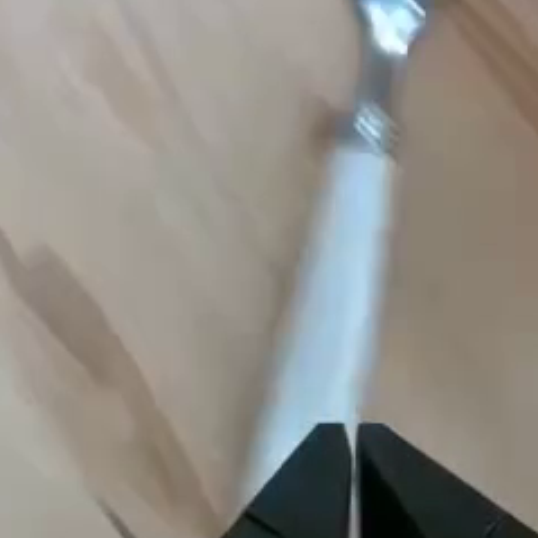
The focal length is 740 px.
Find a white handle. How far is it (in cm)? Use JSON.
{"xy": [332, 323], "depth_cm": 14.2}
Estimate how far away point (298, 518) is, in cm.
7.5
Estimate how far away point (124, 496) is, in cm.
14.2
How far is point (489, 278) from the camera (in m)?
0.147
